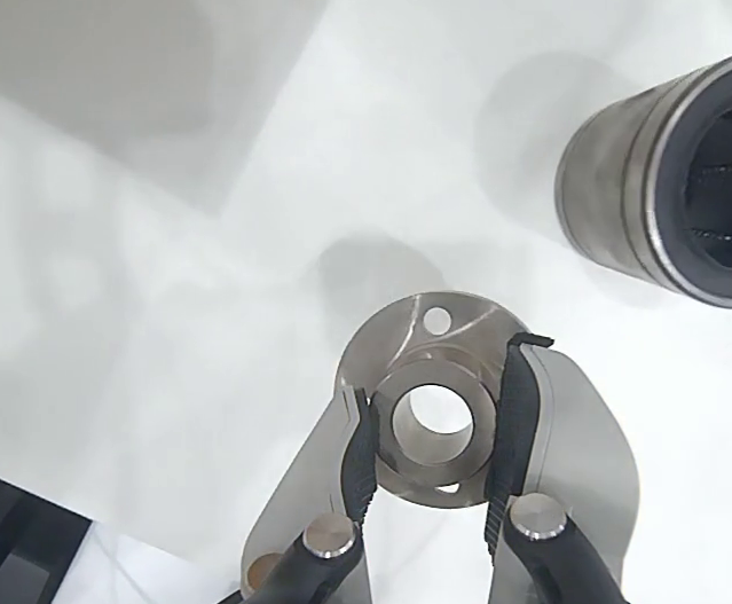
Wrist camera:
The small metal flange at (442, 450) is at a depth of 120 mm.
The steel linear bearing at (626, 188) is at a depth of 118 mm.
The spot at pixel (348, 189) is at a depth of 181 mm.
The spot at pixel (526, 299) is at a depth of 186 mm.
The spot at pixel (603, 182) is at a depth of 132 mm.
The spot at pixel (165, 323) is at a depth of 194 mm.
